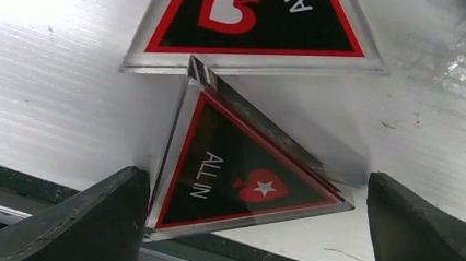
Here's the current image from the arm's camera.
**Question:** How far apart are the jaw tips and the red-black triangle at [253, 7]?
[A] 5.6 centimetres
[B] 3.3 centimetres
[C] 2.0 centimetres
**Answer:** A

